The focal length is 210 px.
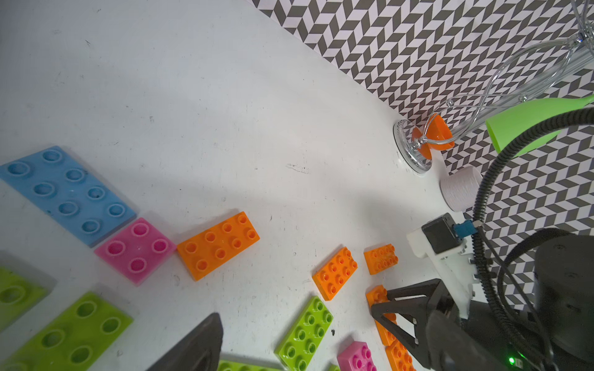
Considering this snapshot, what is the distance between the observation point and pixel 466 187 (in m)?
0.54

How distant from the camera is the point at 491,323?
191 millimetres

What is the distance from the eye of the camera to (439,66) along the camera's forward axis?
1.713ft

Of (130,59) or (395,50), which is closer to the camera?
(130,59)

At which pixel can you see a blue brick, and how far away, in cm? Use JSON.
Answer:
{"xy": [67, 193], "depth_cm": 14.2}

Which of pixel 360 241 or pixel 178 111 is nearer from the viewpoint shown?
pixel 178 111

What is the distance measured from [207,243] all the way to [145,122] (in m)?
0.13

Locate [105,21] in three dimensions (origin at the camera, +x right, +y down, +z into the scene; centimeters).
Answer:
(-21.0, -16.7, 21.1)

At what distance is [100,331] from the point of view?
129 millimetres

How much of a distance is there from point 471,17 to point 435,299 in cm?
54.0

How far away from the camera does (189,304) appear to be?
167mm

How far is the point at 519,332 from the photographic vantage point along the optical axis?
0.18 meters

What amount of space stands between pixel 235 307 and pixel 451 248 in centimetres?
21.5

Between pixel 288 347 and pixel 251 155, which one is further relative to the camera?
pixel 251 155

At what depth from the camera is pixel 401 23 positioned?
0.43m

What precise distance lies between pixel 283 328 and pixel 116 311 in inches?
5.19

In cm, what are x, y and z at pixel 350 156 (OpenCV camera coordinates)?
(7.2, -6.9, 38.0)

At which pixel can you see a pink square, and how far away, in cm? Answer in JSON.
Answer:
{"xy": [136, 249], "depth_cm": 14.6}

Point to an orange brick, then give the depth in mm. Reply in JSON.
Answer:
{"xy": [219, 245], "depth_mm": 186}

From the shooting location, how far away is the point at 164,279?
0.16m
